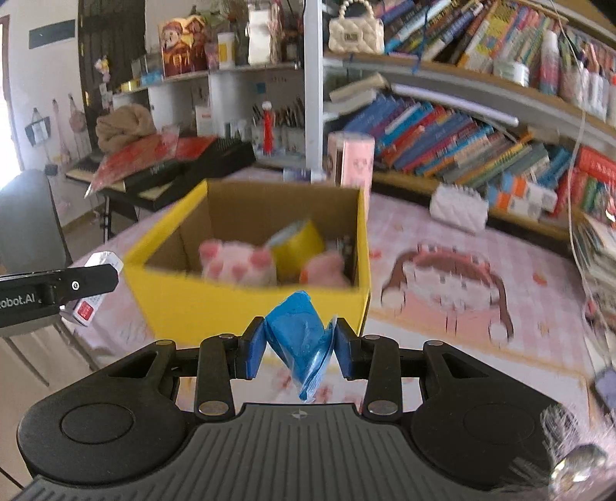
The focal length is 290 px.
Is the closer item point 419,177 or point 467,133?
point 467,133

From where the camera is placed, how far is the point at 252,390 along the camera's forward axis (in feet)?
0.867

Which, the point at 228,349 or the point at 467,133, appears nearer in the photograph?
the point at 228,349

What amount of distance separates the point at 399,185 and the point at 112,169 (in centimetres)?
87.7

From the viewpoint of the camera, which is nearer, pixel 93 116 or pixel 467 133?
pixel 467 133

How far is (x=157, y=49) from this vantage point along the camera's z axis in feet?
3.443

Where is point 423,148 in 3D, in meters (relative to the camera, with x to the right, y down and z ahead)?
(0.300, -0.257, 0.610)

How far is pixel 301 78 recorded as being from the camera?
0.859 m

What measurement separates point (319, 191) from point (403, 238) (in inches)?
7.82

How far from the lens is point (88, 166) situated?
94.2cm

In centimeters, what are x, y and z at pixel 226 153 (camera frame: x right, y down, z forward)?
(-20.3, -28.6, 75.4)

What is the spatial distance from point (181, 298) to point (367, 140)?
0.371 m

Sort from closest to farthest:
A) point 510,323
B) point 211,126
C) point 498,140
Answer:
point 510,323 < point 498,140 < point 211,126

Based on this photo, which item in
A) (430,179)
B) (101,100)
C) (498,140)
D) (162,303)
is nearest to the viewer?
(162,303)

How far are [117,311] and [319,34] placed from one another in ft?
2.199

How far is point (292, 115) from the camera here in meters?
0.847

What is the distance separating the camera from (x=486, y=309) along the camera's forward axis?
1.122 feet

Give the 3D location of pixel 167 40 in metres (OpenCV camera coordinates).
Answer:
(-0.455, -0.748, 0.708)

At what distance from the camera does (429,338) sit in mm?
312

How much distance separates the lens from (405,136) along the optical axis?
0.615 metres

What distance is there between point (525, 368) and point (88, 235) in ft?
8.576

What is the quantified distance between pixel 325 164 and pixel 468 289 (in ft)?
1.555

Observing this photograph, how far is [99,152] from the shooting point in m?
1.028
